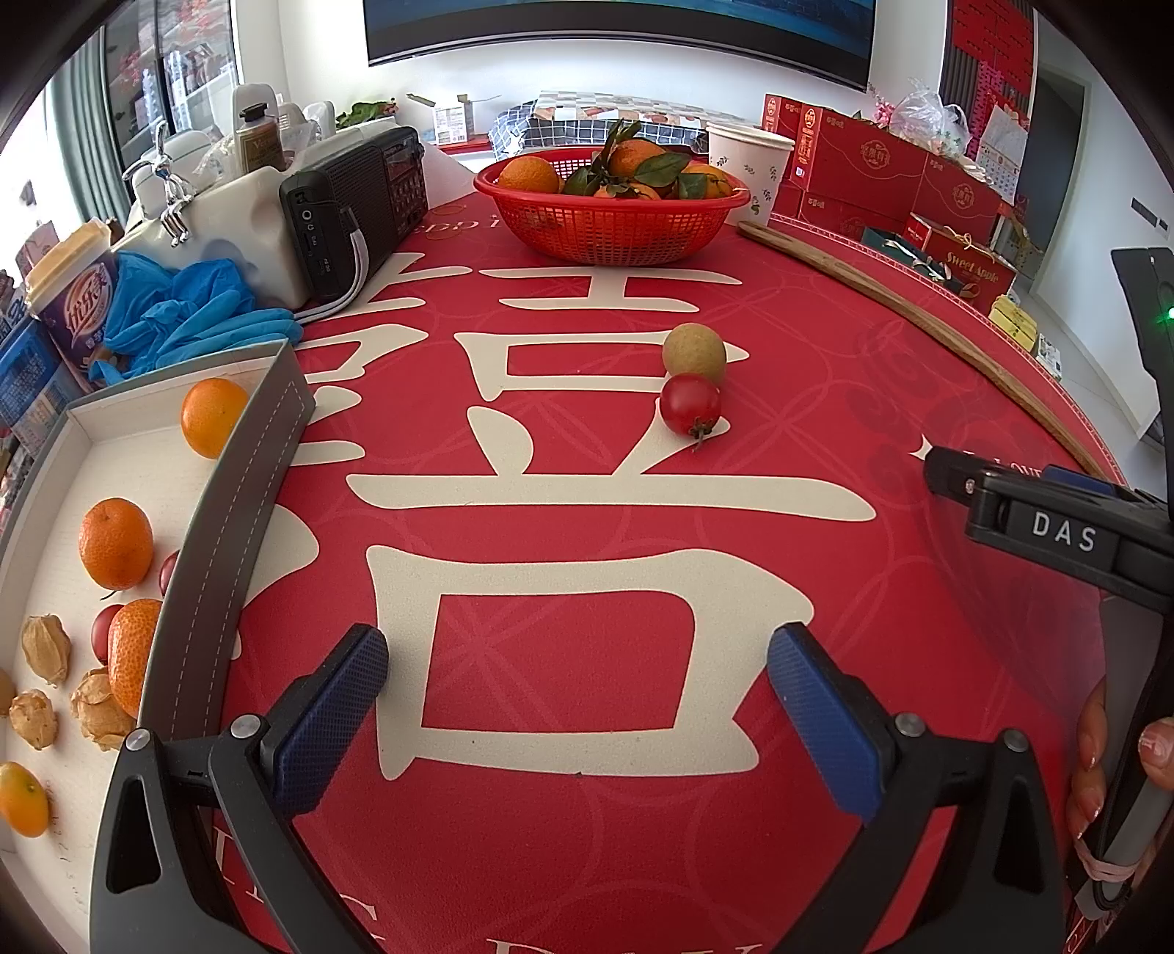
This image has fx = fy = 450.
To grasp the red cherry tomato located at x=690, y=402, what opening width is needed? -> 21 millimeters
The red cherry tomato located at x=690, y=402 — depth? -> 143 millimeters
